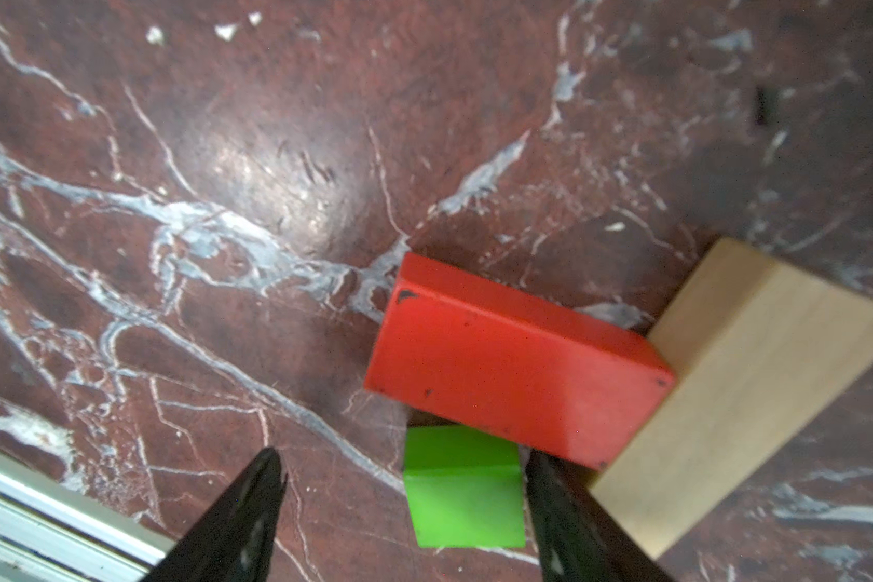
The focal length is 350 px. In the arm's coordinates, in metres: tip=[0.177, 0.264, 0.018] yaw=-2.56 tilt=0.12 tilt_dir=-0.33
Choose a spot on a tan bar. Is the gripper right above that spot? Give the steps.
Tan bar: pixel (753, 380)
Going straight down, the gripper lands at: (404, 464)
Gap right in the image ≈ 0.072 m
Gap up in the image ≈ 0.037 m
Image right, in the arm's axes = (cos(yaw), sin(yaw)) = (cos(-2.56), sin(-2.56)) = (-0.836, -0.549)
Image up, in the arm's axes = (-sin(yaw), cos(yaw)) = (0.549, -0.836)
Move = gap right * image right + gap up * image up = 0.072 * (-0.836, -0.549) + 0.037 * (0.549, -0.836) = (-0.040, -0.070) m
Target = tip + move = (0.177, 0.264) + (-0.040, -0.070) = (0.137, 0.194) m
Distance to move = sqrt((-0.040)^2 + (-0.070)^2) = 0.081 m
Lined up (within 0.02 m)? 0.081 >= 0.02, so no
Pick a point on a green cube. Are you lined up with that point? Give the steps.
Green cube: pixel (462, 487)
Going straight down, the gripper lands at: (404, 464)
Gap right in the image ≈ 0.016 m
Gap up in the image ≈ -0.002 m
Image right, in the arm's axes = (cos(yaw), sin(yaw)) = (cos(-2.56), sin(-2.56)) = (-0.836, -0.549)
Image up, in the arm's axes = (-sin(yaw), cos(yaw)) = (0.549, -0.836)
Move = gap right * image right + gap up * image up = 0.016 * (-0.836, -0.549) + (-0.002) * (0.549, -0.836) = (-0.014, -0.007) m
Target = tip + move = (0.177, 0.264) + (-0.014, -0.007) = (0.163, 0.257) m
Distance to move = sqrt((-0.014)^2 + (-0.007)^2) = 0.016 m
Lined up (within 0.02 m)? 0.016 < 0.02, so yes
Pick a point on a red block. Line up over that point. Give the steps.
Red block: pixel (510, 357)
Going straight down, the gripper lands at: (404, 464)
Gap right in the image ≈ 0.023 m
Gap up in the image ≈ 0.038 m
Image right, in the arm's axes = (cos(yaw), sin(yaw)) = (cos(-2.56), sin(-2.56)) = (-0.836, -0.549)
Image up, in the arm's axes = (-sin(yaw), cos(yaw)) = (0.549, -0.836)
Move = gap right * image right + gap up * image up = 0.023 * (-0.836, -0.549) + 0.038 * (0.549, -0.836) = (0.002, -0.044) m
Target = tip + move = (0.177, 0.264) + (0.002, -0.044) = (0.179, 0.220) m
Distance to move = sqrt(0.002^2 + (-0.044)^2) = 0.044 m
Lined up to begin with (within 0.02 m)? 0.044 >= 0.02, so no
